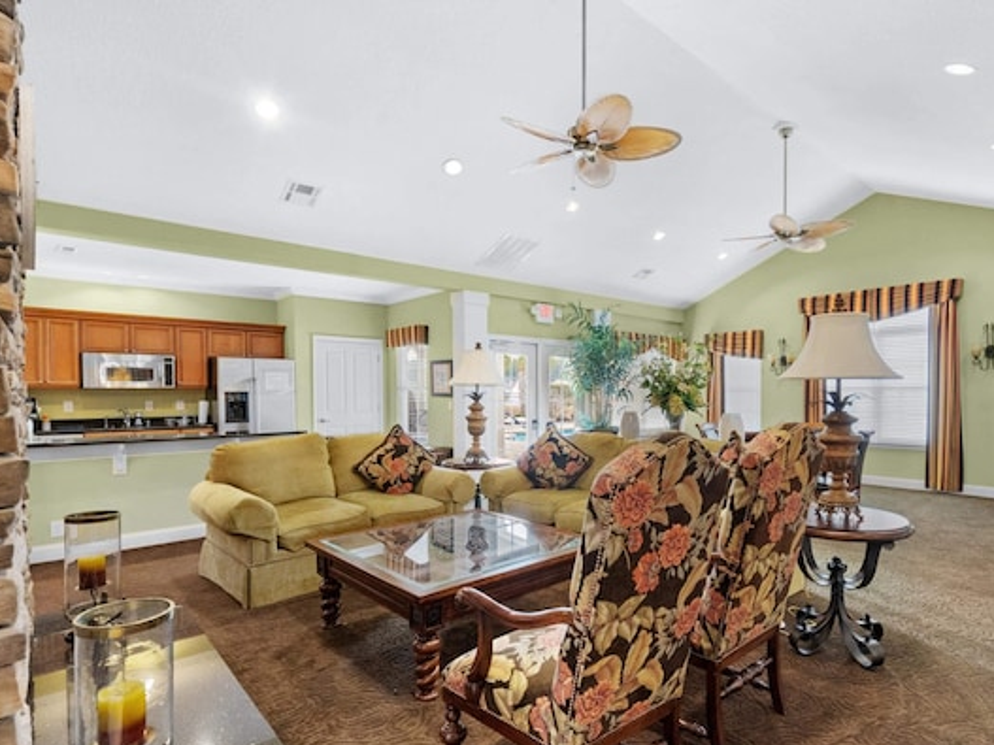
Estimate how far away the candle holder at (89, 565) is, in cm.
187.6
